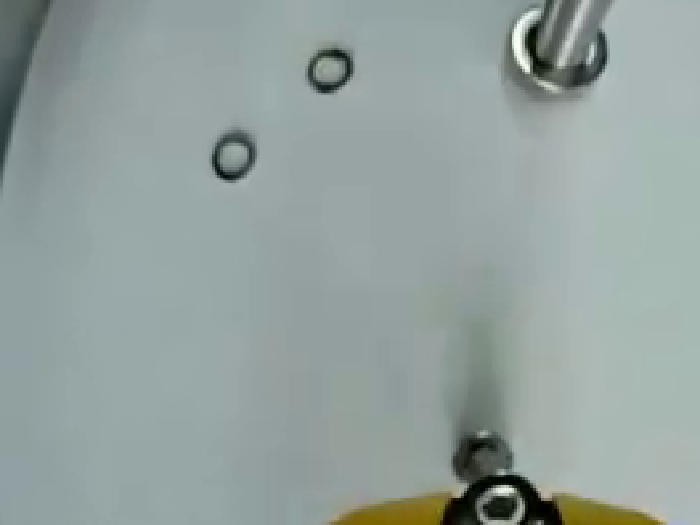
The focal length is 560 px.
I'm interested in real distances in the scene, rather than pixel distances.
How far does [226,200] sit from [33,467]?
0.146 metres

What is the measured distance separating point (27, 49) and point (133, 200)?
0.124 meters

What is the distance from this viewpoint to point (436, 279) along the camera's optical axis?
18.8cm

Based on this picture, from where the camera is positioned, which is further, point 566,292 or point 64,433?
point 64,433

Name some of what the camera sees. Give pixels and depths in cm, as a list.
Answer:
- small washer (502, 513): 11.5 cm

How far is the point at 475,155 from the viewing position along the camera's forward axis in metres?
0.192

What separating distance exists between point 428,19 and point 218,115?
0.089 m

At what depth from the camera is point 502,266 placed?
185mm

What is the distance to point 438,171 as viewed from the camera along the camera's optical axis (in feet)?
0.636

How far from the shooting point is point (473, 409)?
0.591 ft

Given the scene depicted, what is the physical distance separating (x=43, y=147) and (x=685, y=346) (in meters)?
0.276

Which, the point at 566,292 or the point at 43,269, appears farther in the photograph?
the point at 43,269

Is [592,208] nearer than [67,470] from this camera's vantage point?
Yes

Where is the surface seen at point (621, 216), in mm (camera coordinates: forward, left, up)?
(180, -94, 16)

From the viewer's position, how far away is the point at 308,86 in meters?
0.207

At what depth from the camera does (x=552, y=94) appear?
0.626ft

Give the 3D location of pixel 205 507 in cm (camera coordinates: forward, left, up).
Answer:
(19.2, 5.7, -8.9)

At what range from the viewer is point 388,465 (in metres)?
0.183
